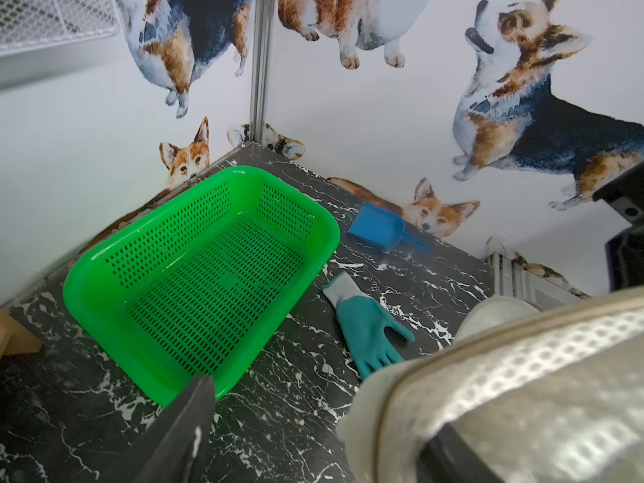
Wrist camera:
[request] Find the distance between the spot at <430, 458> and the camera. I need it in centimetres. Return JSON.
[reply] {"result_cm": 7.4}
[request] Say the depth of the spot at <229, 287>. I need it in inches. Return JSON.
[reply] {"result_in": 18.6}
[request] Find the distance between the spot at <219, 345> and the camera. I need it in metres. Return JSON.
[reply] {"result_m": 0.410}
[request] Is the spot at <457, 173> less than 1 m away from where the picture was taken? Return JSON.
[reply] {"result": true}
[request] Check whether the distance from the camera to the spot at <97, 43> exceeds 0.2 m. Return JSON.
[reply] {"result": true}
